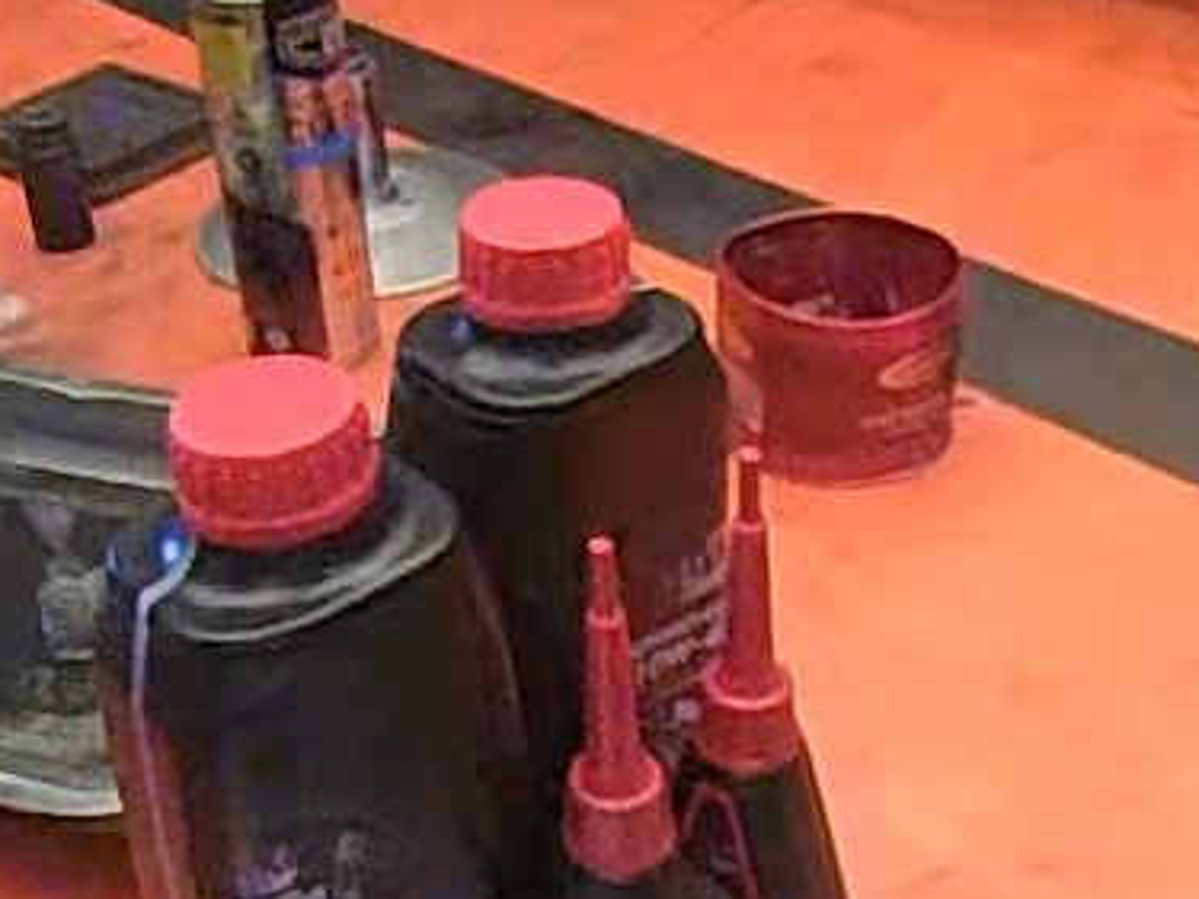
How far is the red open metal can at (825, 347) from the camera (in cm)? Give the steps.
Endpoints: (836, 207), (836, 485)
Real span: about 11.8 cm
Span in the image = 485 - 207 = 278 px
Focal length: about 1810 px
Depth = focal length * real span / span in the image = 1810 * 11.8 / 278 = 76.8 cm
